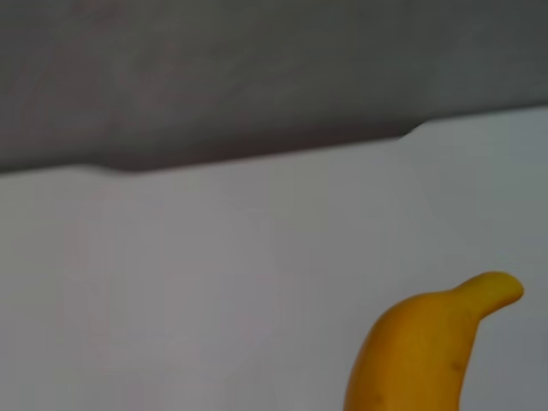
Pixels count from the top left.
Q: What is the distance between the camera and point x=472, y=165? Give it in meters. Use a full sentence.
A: The camera is separated from point x=472, y=165 by 0.559 meters.
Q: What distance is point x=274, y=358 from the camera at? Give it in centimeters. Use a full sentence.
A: From the viewpoint of this photo, point x=274, y=358 is 34.4 centimeters away.
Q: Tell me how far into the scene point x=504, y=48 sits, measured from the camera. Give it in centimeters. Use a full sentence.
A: Point x=504, y=48 sits 59.4 centimeters from the camera.
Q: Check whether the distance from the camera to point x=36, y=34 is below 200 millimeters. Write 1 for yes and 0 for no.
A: 0
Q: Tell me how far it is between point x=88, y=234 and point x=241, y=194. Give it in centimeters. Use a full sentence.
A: Between point x=88, y=234 and point x=241, y=194, the distance is 13.6 centimeters.
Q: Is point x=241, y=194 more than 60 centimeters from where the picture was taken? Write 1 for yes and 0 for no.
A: 0
